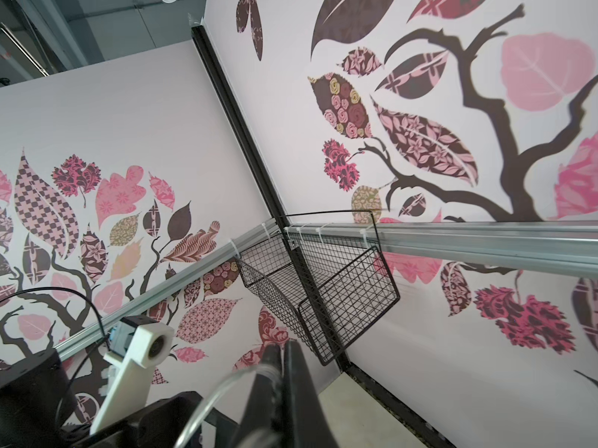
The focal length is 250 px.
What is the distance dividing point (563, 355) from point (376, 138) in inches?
11.93

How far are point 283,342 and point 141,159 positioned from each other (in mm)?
584

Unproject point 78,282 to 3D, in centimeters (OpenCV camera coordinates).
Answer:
(-47.8, 11.7, 51.7)

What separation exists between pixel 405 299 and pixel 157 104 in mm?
666

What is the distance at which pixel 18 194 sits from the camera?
1.544 ft

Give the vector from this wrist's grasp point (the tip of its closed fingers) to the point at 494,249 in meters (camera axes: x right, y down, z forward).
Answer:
(0.198, -0.025, 0.166)

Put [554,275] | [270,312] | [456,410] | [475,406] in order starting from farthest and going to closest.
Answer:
[270,312]
[456,410]
[475,406]
[554,275]

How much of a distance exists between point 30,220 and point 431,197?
2.401 feet

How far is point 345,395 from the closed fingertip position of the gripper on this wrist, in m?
0.69

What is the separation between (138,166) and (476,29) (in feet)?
2.07

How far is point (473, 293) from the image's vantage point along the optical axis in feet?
1.13

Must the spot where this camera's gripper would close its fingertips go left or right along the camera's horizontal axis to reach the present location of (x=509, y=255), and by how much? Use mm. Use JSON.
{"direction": "right", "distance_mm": 204}

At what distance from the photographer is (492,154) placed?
249 mm

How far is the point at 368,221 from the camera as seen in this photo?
430 millimetres

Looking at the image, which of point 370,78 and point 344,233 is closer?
point 370,78

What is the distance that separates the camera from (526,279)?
11.23 inches

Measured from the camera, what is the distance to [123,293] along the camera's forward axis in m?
0.55

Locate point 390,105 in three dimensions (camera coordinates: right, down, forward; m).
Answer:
(0.108, -0.132, 0.303)

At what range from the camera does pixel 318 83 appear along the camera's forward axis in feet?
1.23

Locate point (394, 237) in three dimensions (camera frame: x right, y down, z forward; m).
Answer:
(0.132, 0.017, 0.359)

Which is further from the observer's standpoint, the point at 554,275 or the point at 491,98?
the point at 554,275

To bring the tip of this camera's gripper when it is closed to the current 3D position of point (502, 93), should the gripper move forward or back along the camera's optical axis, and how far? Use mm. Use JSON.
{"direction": "forward", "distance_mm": 124}

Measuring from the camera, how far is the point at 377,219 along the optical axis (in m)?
0.41

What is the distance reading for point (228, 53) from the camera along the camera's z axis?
55.0 centimetres

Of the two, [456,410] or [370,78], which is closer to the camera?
[370,78]

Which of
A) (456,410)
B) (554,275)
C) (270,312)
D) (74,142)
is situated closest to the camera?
(554,275)

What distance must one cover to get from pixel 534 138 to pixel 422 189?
0.11 metres
